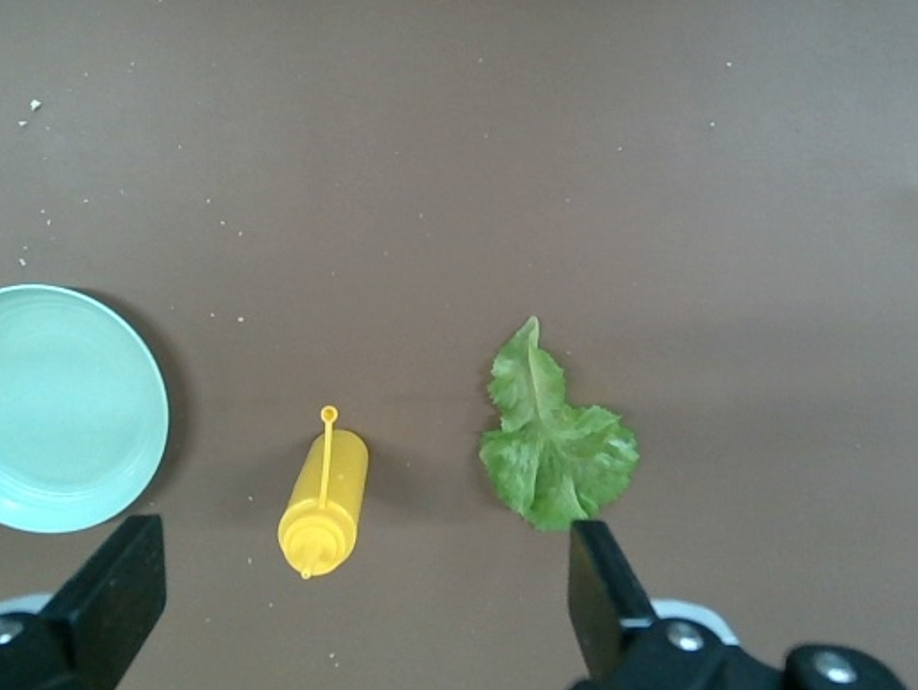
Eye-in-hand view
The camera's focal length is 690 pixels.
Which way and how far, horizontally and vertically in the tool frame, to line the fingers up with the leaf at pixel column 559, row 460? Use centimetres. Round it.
Right 13 cm, down 12 cm

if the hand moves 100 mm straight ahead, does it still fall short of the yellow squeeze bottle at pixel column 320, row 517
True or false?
True

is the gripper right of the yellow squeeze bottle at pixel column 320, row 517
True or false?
True

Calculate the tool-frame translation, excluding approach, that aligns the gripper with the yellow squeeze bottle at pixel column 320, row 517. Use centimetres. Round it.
Left 5 cm, down 11 cm

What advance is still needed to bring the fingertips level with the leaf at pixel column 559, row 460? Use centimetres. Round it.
About 37 cm

